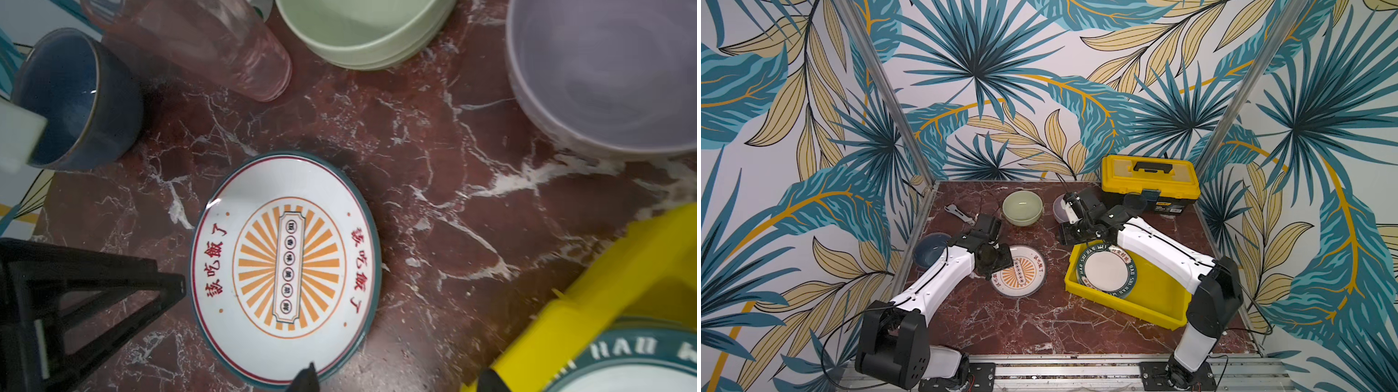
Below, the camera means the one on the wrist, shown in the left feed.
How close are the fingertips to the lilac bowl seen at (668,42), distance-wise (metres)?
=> About 0.287 m.
